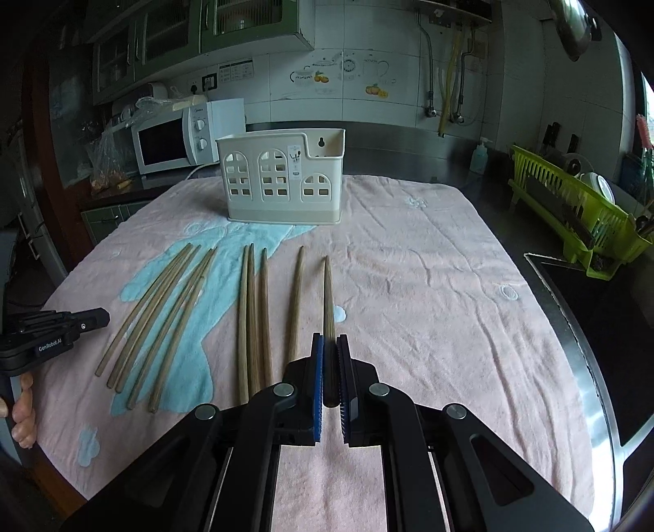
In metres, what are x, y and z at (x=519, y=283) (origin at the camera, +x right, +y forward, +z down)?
(0.275, 0.281, 0.007)

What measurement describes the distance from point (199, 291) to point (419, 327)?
9.63 inches

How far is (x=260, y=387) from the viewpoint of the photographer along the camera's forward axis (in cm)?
18.5

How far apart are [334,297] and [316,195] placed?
0.172 m

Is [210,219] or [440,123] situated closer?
[210,219]

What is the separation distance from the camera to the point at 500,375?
181 mm

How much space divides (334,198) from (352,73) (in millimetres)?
886

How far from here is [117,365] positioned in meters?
0.181

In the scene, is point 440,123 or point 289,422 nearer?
point 289,422

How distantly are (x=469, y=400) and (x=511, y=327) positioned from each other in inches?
4.56

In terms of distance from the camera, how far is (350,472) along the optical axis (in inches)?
5.22

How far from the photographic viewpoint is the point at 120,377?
0.171 m

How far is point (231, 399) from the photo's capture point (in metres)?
0.176

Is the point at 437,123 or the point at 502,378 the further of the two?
the point at 437,123

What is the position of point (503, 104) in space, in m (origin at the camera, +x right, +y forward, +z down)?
(0.721, 0.639, -0.708)

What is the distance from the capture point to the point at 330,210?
0.375m

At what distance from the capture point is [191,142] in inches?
28.43

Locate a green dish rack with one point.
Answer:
[581,205]
